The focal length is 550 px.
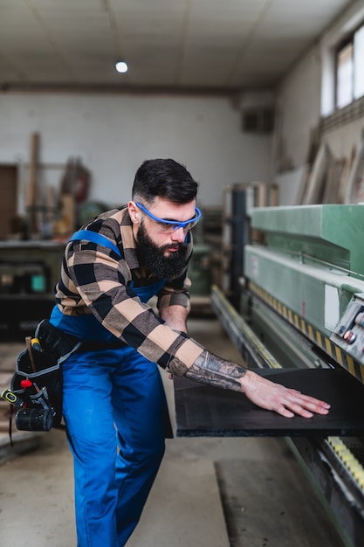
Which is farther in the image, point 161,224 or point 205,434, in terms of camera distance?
point 161,224

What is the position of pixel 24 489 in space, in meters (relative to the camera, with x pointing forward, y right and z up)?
(2.76, -0.79, -1.08)

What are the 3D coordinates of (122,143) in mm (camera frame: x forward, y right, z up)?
(9672, -1036, 2263)

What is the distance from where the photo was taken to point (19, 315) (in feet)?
18.8

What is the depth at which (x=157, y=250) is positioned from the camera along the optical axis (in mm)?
1878

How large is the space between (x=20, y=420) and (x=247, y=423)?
2.89 ft

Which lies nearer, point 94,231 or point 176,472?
point 94,231

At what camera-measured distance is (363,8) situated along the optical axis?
5461 millimetres

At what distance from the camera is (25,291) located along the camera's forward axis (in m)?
5.70

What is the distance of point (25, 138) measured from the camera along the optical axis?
9625mm

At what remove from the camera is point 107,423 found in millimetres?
1948

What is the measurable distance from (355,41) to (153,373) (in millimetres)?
5185

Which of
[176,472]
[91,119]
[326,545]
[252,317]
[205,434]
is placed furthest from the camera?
[91,119]

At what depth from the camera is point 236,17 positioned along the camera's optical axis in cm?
618

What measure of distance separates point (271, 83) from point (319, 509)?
313 inches

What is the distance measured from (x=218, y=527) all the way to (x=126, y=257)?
51.7 inches

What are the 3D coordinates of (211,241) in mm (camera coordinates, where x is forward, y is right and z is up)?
(8266, 443, 475)

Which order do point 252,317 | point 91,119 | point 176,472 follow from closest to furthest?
point 176,472, point 252,317, point 91,119

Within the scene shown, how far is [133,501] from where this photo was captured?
86.0 inches

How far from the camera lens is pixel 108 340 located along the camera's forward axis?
2.07 metres

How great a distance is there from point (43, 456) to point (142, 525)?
935mm

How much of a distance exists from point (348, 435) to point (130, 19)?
19.1ft

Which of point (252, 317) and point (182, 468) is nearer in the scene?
point (182, 468)
